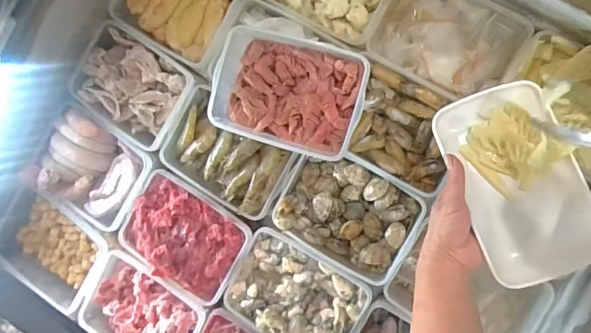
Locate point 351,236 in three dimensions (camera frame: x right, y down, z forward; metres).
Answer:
(0.075, 0.092, 0.578)

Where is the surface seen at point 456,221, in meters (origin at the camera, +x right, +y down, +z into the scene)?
(0.174, 0.059, 0.459)

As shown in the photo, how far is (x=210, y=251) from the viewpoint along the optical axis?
623 millimetres

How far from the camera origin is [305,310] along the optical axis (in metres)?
0.597

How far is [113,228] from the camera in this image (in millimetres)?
668

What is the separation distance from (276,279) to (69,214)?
336mm

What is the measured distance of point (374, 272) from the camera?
1.910 feet

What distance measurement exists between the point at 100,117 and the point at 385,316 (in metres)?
0.493

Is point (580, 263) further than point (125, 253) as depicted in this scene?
No

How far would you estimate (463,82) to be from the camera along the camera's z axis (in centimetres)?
53.6

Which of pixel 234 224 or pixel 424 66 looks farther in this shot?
pixel 234 224

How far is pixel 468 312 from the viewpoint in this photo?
41.1cm

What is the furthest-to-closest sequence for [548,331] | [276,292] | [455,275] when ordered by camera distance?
[276,292]
[548,331]
[455,275]

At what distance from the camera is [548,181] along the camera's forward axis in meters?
0.462

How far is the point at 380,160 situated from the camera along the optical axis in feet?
1.865

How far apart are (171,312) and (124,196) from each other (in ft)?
0.586

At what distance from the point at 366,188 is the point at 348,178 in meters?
0.027

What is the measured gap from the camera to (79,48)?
2.104 ft

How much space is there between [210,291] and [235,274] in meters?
0.047

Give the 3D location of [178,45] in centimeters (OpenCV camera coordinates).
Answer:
(-16.9, -17.7, 64.5)

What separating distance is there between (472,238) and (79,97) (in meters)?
0.572

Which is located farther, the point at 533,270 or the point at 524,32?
the point at 524,32

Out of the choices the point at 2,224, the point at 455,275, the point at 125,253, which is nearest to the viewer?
the point at 455,275
